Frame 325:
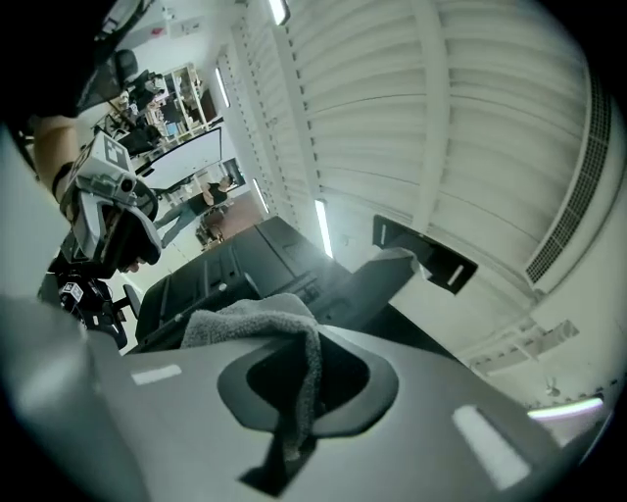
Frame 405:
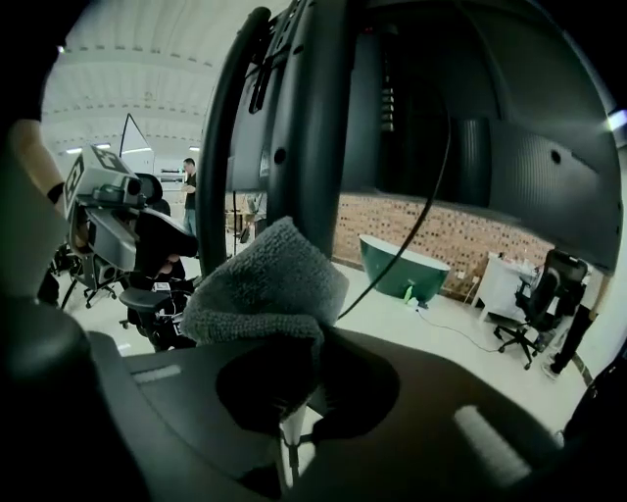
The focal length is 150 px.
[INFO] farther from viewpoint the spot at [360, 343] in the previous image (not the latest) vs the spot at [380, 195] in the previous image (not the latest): The spot at [380, 195] in the previous image (not the latest).
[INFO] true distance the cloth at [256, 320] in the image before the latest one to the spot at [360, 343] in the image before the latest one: 6 cm.
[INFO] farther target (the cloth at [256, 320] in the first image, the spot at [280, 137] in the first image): The spot at [280, 137] in the first image.
